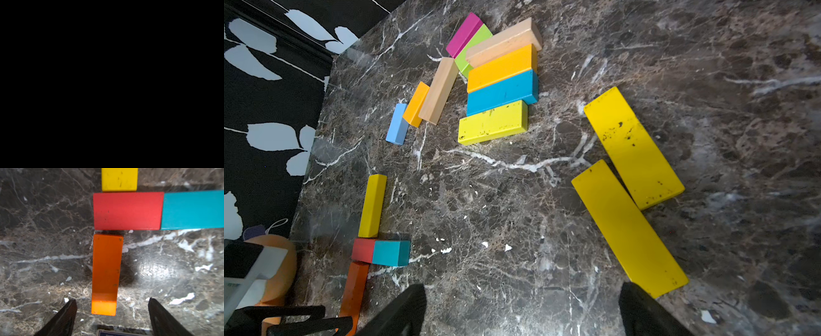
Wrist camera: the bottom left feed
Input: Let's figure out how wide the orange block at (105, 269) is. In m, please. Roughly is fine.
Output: 0.03 m
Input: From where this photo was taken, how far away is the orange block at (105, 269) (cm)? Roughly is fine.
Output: 10 cm
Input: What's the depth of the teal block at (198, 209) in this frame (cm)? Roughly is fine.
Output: 8 cm
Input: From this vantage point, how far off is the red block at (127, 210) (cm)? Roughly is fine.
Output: 8 cm
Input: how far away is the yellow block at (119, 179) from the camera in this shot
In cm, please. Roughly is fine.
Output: 8 cm
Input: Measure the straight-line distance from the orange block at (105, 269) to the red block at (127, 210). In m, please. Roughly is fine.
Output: 0.06 m
